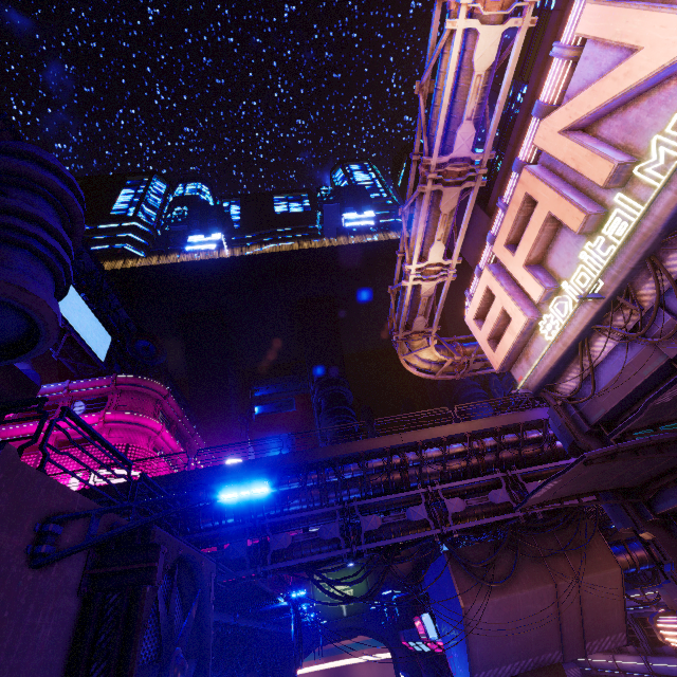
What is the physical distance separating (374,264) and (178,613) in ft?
237

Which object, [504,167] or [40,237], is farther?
[504,167]

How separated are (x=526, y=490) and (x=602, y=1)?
21277mm

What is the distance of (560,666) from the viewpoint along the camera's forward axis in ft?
64.9

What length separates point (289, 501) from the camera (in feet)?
64.8

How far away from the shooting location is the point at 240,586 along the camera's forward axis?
10.2 meters

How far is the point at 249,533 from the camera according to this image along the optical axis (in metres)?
18.4

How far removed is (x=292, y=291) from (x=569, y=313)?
6532 cm

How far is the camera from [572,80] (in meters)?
9.98

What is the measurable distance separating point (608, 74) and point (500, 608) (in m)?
24.6

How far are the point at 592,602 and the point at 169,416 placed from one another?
43378 millimetres

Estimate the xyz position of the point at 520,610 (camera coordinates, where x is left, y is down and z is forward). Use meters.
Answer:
(-10.48, 15.64, 19.44)

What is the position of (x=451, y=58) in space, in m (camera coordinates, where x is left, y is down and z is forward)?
(-3.62, -8.99, 10.88)

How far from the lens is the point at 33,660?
14.7ft

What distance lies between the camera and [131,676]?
4.95 meters

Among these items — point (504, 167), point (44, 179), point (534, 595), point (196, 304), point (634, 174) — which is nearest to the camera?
point (634, 174)

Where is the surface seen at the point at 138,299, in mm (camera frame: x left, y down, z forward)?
(40972, -7892, 69188)

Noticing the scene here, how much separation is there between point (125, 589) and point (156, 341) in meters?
42.4

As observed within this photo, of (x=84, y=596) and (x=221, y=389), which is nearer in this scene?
(x=84, y=596)

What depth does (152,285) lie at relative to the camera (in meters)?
70.7

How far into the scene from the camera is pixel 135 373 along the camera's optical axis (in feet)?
130

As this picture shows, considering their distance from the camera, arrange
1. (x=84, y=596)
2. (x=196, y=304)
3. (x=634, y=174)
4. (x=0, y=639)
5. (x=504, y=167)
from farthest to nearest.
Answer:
(x=196, y=304)
(x=504, y=167)
(x=634, y=174)
(x=84, y=596)
(x=0, y=639)

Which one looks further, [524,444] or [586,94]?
[524,444]
